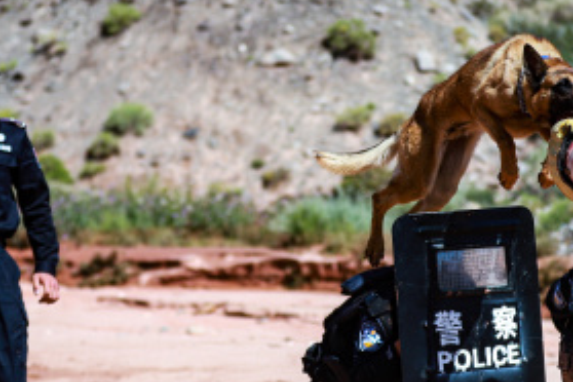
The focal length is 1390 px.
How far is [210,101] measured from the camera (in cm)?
3138

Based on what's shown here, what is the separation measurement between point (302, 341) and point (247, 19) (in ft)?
64.4

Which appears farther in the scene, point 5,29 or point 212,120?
point 5,29

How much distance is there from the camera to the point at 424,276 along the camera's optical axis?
17.2ft

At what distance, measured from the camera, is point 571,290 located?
4.63 m

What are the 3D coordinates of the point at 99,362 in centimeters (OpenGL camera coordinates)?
(-176, -162, -1337)

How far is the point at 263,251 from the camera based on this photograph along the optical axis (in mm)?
21889

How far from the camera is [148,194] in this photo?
26829 mm

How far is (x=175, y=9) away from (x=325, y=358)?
29.6 meters

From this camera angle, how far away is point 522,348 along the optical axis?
17.5ft

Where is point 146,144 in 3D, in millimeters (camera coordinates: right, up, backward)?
(-2992, 997, -30232)

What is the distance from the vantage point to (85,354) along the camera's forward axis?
45.6 feet

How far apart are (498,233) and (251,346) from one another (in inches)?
359

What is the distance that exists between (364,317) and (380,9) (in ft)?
92.8

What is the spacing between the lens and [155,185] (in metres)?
27.8

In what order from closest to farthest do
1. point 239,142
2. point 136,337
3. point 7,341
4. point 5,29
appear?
point 7,341
point 136,337
point 239,142
point 5,29

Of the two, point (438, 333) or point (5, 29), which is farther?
point (5, 29)

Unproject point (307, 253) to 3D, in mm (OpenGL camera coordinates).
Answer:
(317, -954, -21313)

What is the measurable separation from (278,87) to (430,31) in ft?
13.6

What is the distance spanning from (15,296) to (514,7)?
33.4 m

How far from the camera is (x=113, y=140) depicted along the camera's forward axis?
30087 millimetres

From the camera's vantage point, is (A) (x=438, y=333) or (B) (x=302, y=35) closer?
(A) (x=438, y=333)

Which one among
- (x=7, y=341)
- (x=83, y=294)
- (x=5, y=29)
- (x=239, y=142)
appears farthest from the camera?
(x=5, y=29)
